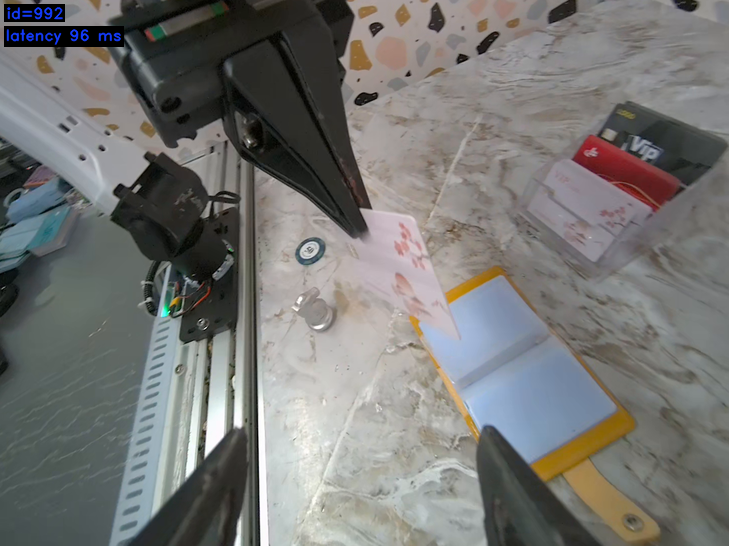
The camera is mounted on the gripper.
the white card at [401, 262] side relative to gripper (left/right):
Right
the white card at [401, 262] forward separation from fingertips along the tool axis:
6 cm
